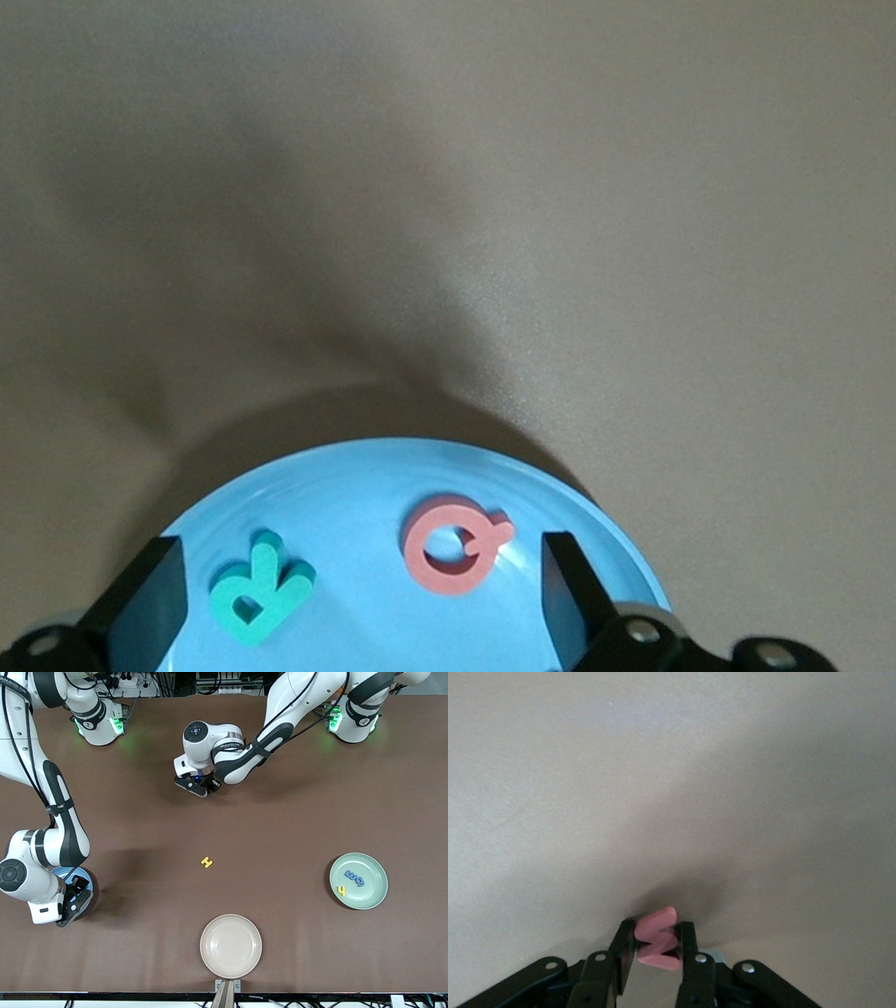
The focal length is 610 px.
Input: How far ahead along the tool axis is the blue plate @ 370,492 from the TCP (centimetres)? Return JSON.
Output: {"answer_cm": 3.9}
